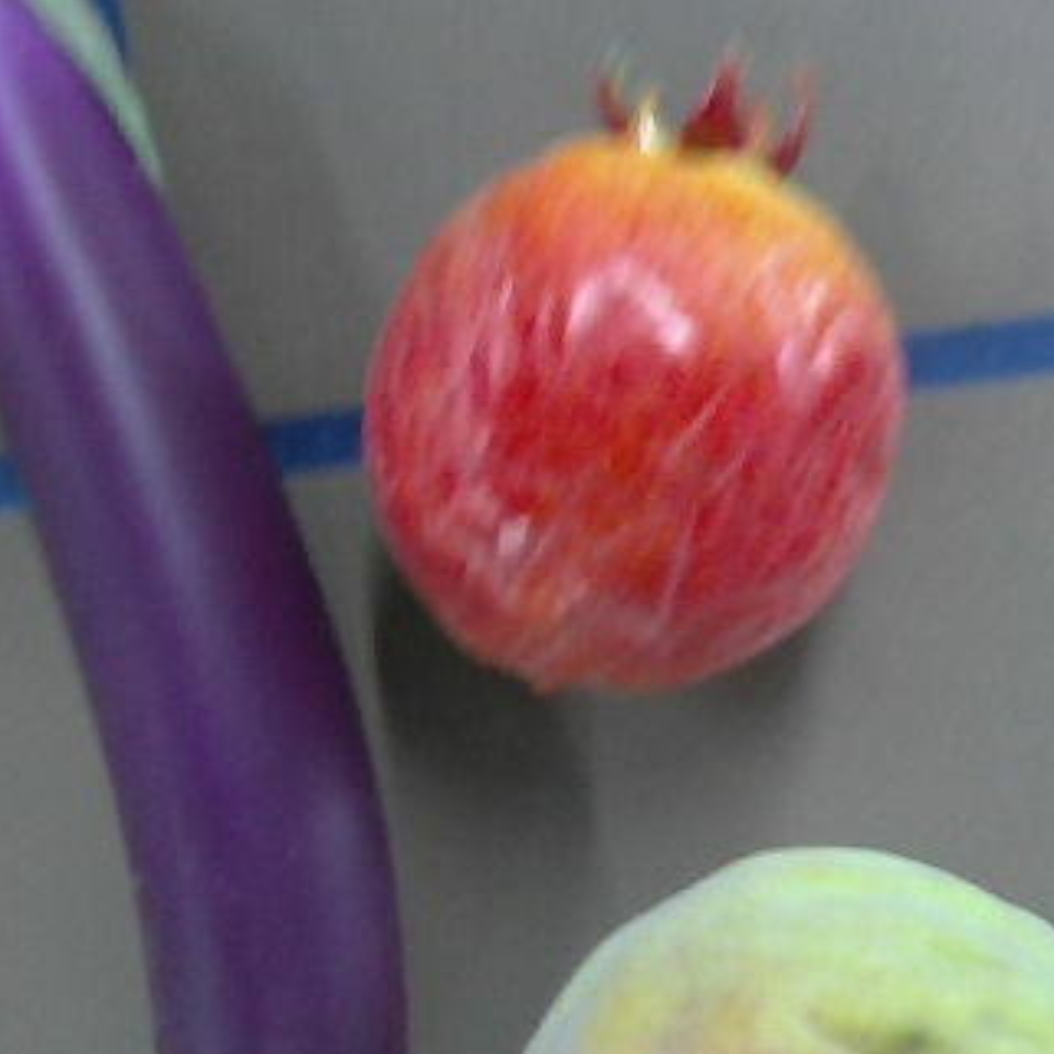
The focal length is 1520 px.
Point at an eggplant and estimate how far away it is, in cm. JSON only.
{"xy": [4, 113], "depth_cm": 22.1}
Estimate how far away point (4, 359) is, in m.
0.226
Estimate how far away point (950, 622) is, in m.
0.249
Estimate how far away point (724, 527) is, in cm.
18.7
